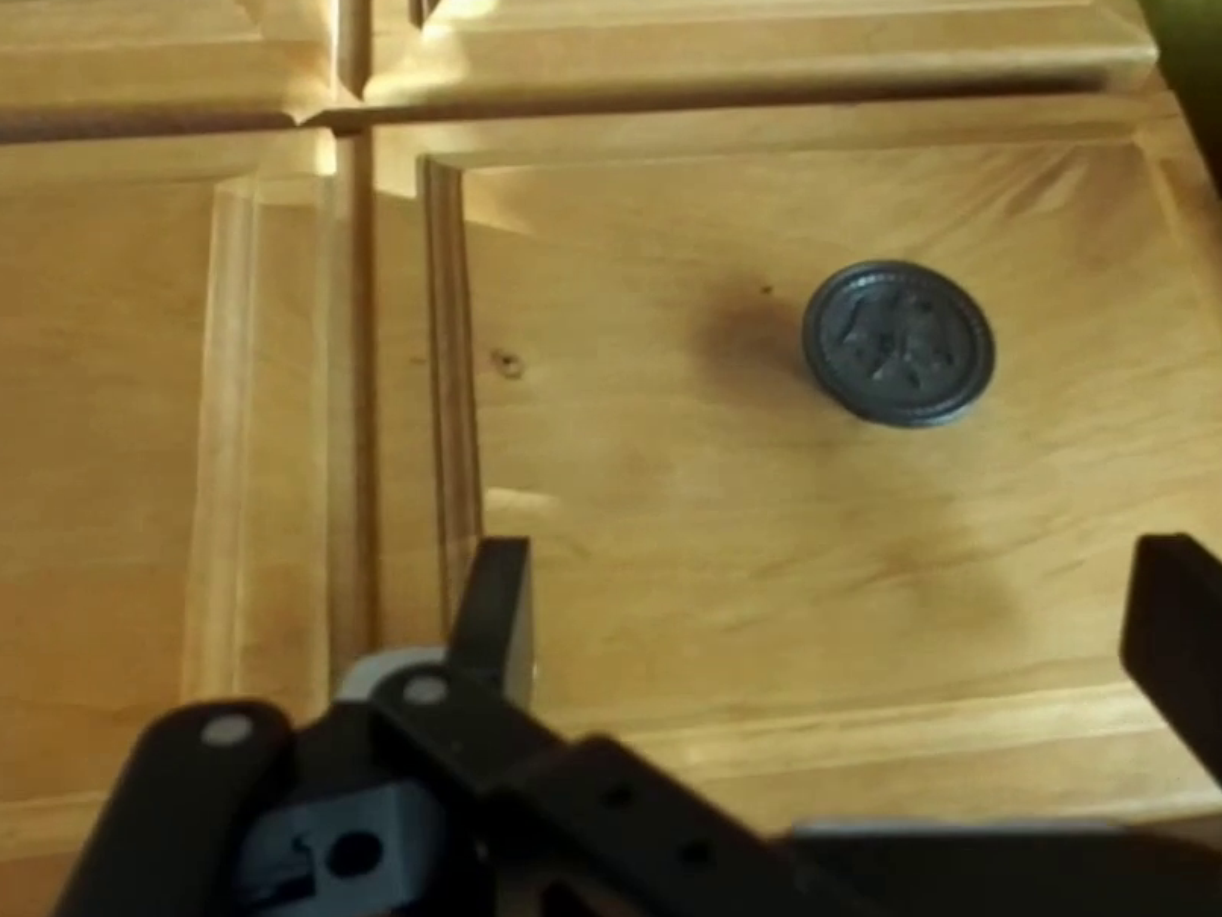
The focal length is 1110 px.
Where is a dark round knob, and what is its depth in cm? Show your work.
Position in the image: (901, 352)
Edges: (804, 344), (995, 344)
Size in the image = 995 - 804 = 191 px
Real size ≈ 3.1 cm
Distance from the camera = focal length * real size / size in the image = 1110 * 3.1 / 191 = 18.0 cm
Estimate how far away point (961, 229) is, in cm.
21.3
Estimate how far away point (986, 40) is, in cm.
24.3
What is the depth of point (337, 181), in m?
0.218
